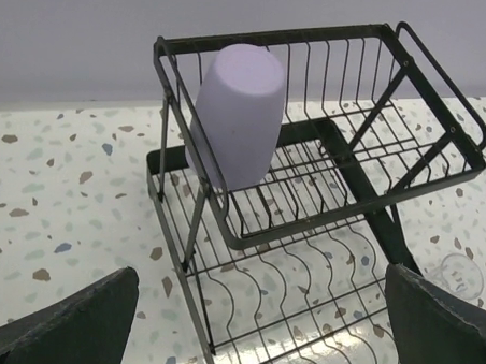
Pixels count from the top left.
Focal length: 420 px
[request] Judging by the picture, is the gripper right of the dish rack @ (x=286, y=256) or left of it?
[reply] left
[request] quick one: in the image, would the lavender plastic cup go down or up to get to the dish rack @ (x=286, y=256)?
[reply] down
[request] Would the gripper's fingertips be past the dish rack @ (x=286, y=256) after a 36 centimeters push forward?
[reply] Yes.
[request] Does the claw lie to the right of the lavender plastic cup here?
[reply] Yes.
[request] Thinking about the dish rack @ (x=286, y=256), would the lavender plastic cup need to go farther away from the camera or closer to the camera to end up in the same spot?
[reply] farther
